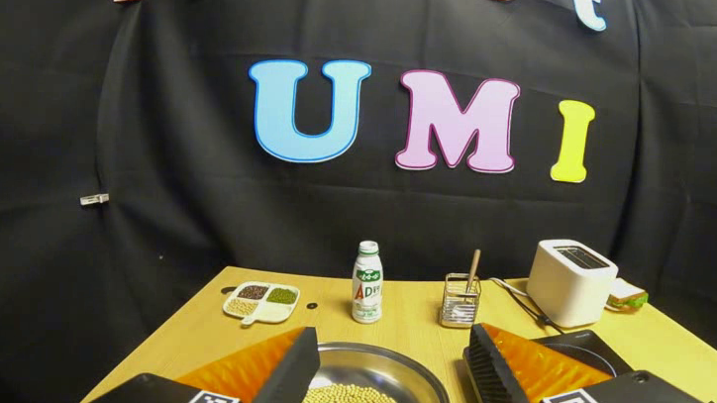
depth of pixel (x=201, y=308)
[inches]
~25.2 inches
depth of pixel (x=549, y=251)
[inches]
~25.2 inches
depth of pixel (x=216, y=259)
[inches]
~34.7 inches
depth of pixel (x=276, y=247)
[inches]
~34.4 inches
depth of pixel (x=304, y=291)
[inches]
~30.6 inches
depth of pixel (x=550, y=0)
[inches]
~27.4 inches
